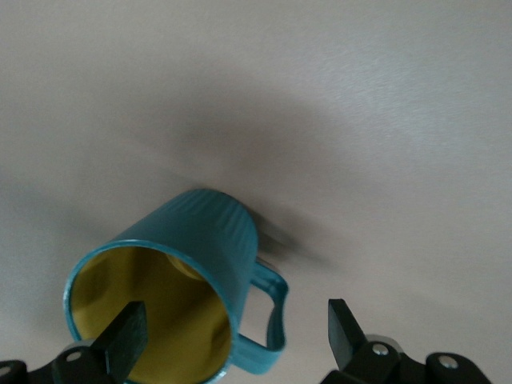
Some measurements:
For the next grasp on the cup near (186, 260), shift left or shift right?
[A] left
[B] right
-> [A]
